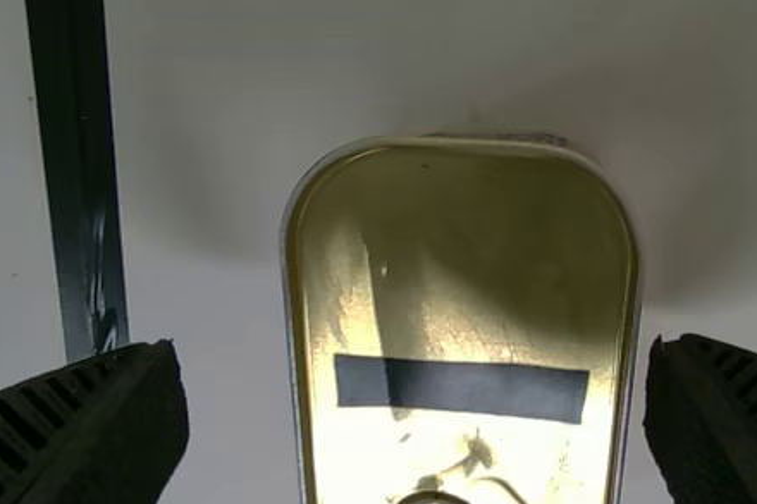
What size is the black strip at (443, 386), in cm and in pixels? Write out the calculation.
True size ≈ 4.2 cm
Edge pixels: (338, 379), (583, 396)
Size in the image = √((583 − 338)² + (396 − 379)²) = 246 px
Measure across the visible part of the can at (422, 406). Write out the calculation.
True size ≈ 5.8 cm
Edge pixels: (295, 406), (627, 406)
Size in the image = 627 − 295 = 332 px
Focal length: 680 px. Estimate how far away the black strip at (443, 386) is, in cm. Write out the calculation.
Distance = focal length × true size / size in the image = 680 × 4.2 / 246 = 11.6 cm
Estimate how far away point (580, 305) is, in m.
0.106
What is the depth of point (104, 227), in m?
0.163
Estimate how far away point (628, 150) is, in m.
0.142
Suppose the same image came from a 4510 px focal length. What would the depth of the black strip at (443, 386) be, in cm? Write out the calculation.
Distance = focal length × true size / size in the image = 4510 × 4.2 / 246 = 77.0 cm
